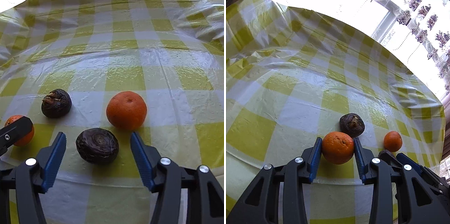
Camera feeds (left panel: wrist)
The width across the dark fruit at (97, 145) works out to 3.8cm.
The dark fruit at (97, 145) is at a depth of 11.3cm.
